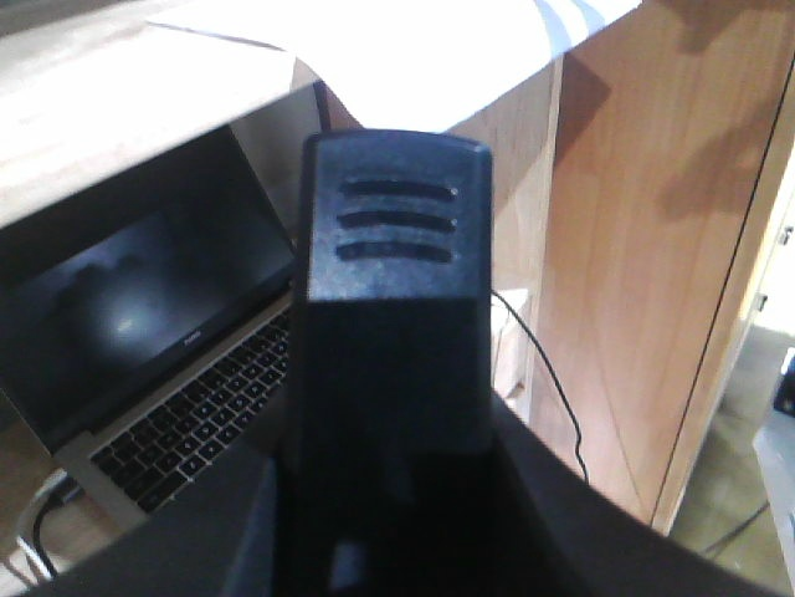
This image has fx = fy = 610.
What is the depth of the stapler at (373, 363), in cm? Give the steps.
True span ~ 3.0 cm
Endpoints: (291, 361), (489, 366)
Span in pixels = sqrt((489 - 291)**2 + (366 - 361)**2) = 198 px
Depth = focal length * true span / span in pixels = 610 * 3.0 / 198 = 9.2 cm
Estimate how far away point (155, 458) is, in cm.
52.4
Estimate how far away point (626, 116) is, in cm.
69.0
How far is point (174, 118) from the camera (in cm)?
27.9
